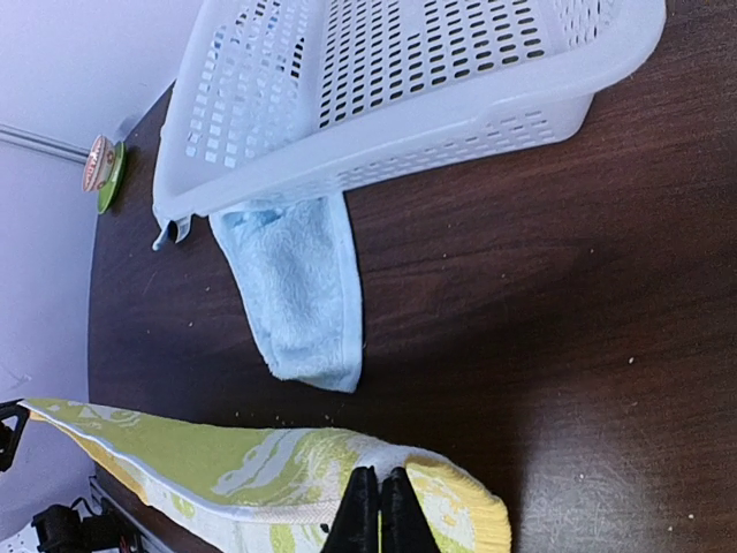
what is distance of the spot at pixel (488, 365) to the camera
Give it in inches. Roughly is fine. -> 7 in.
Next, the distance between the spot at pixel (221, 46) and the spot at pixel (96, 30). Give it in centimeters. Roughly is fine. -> Straight line: 43 cm.
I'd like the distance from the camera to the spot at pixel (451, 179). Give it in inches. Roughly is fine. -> The spot at pixel (451, 179) sits about 9 in away.
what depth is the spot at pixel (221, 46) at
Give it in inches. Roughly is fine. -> Maybe 9 in.
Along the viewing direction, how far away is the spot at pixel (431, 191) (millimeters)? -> Depth: 226 mm.
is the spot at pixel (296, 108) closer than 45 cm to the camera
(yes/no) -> Yes.
